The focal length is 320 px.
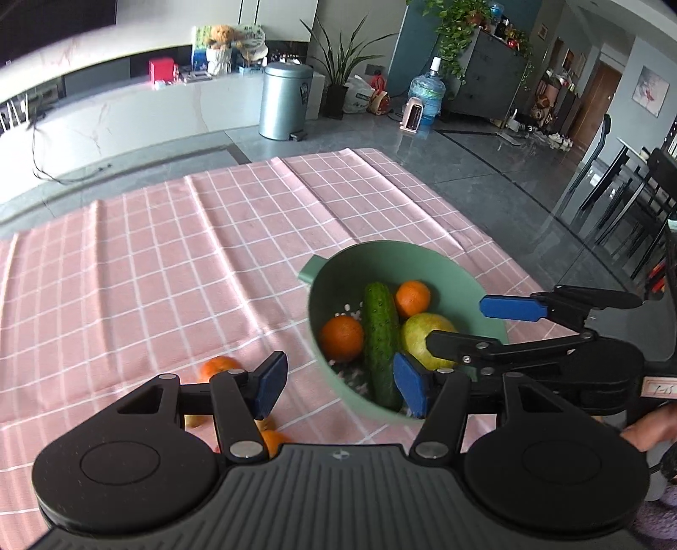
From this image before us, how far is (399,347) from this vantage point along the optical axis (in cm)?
29.1

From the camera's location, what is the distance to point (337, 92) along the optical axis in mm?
1795

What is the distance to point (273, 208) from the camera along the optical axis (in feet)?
1.53

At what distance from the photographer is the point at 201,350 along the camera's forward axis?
0.29 meters

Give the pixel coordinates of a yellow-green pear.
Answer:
(419,330)

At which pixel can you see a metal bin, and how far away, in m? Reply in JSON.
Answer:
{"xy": [284, 99], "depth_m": 1.372}

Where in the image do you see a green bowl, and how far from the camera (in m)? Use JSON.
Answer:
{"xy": [423, 258], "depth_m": 0.345}

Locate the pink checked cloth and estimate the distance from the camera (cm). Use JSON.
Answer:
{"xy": [169, 254], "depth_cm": 36.8}

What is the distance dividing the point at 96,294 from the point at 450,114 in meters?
3.19

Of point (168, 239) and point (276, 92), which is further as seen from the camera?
point (276, 92)

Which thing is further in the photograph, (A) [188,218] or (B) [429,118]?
(B) [429,118]

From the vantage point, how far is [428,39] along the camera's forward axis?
2.01m

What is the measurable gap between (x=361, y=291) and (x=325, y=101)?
1.90 m

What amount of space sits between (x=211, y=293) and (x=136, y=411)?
290mm

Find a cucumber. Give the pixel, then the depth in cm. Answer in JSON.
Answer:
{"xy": [381, 339], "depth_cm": 28.9}

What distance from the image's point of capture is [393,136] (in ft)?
6.22

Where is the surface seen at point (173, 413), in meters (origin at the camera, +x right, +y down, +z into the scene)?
(-0.043, 0.034, 0.068)

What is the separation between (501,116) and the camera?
2.88 m

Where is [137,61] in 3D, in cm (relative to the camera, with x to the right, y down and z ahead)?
(-109.8, -120.2, 112.5)

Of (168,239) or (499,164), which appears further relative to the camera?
(499,164)

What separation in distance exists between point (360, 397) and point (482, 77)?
10.192ft

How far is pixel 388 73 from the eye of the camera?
6.967 feet
